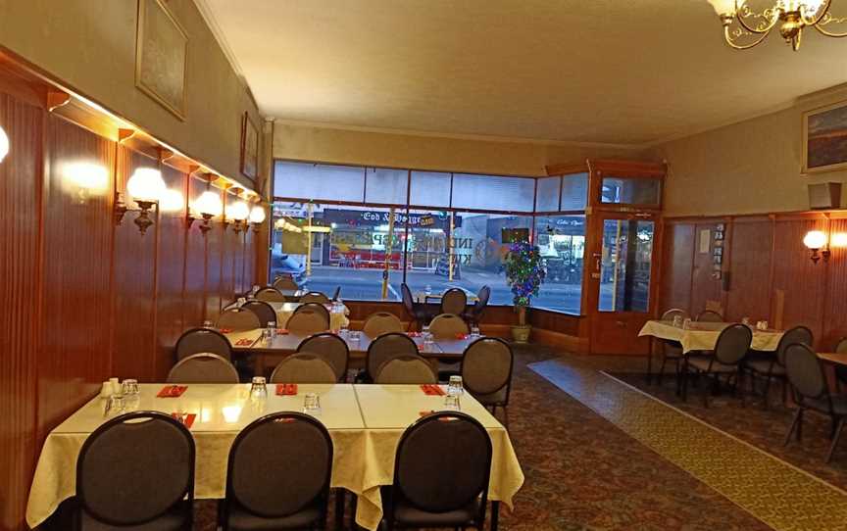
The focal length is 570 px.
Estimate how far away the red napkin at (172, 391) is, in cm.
351.2
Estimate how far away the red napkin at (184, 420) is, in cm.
300.6
